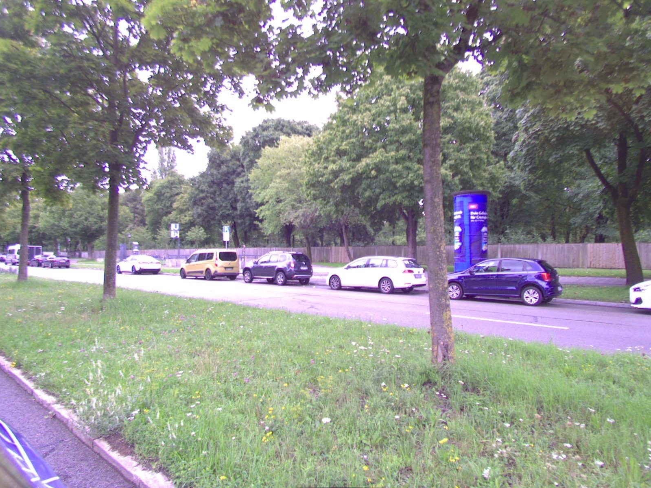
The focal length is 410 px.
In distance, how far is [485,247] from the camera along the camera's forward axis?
16.6 m

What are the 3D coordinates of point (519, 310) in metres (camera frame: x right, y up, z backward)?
(5.36, -1.78, -11.02)

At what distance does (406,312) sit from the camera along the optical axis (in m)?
10.2

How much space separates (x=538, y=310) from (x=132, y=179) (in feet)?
35.4

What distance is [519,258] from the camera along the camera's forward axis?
12578 mm

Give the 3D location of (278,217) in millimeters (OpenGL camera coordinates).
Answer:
(-4636, 2524, -40153)

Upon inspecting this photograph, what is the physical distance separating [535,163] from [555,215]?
4060 cm

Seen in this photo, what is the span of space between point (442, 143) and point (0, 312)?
9.31m

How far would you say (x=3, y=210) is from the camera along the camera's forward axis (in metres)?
22.8

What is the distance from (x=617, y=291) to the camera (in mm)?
13309

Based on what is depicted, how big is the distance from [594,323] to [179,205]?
71.0m

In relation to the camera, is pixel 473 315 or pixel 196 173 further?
pixel 196 173

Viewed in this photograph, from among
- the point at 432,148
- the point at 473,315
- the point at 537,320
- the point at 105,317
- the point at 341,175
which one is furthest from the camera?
the point at 341,175

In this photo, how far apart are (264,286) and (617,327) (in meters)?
14.9

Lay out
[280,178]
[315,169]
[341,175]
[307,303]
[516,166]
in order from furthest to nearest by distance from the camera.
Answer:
[280,178] > [315,169] > [341,175] > [516,166] > [307,303]

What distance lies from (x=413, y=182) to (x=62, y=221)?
6019 centimetres

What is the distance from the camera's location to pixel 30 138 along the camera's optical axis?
377 inches

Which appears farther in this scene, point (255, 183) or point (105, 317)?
point (255, 183)

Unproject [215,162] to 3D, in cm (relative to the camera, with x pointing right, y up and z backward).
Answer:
(-1668, 1201, -6232)

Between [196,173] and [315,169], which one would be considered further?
[196,173]

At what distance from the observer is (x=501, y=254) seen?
1301 inches

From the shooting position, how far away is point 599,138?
12.8 metres

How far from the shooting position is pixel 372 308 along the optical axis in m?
11.1
